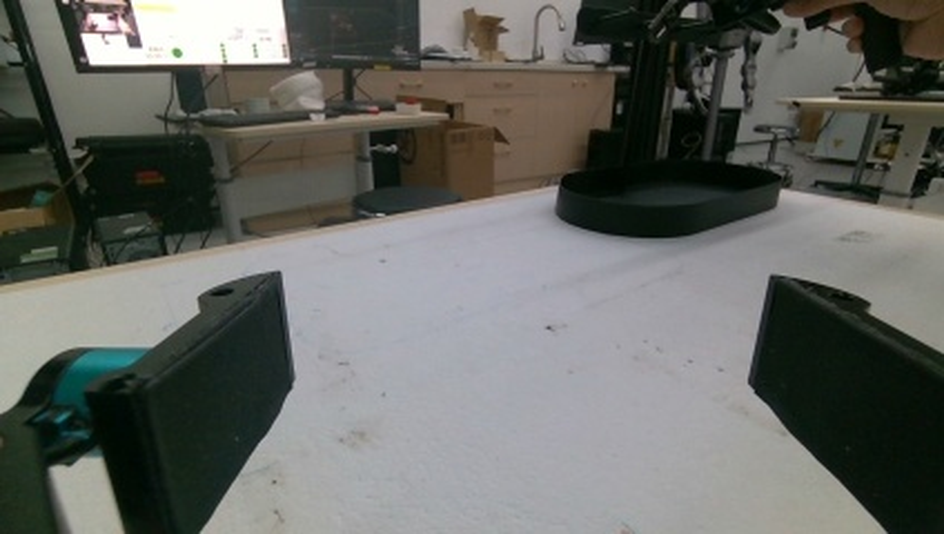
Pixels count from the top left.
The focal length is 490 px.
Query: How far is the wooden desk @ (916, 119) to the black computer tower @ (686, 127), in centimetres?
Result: 201.9 cm.
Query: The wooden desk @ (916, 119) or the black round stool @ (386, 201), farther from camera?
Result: The wooden desk.
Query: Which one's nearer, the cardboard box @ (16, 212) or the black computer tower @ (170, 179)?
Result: The cardboard box.
